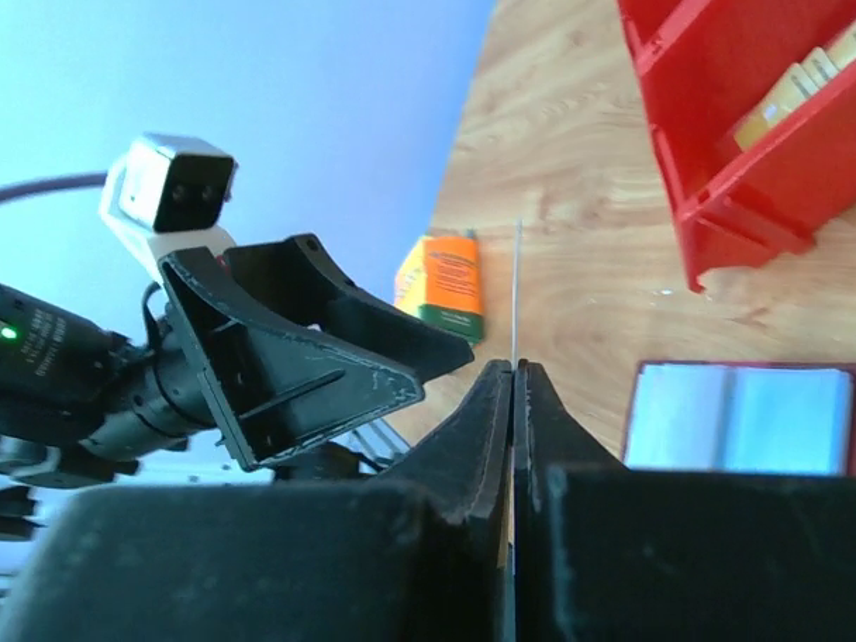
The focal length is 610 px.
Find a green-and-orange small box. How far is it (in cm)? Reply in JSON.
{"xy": [437, 283], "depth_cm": 61.2}
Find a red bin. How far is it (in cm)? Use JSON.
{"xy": [722, 23], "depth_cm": 32.1}
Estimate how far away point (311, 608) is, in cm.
3.0
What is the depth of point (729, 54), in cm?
33.6
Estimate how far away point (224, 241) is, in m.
0.31
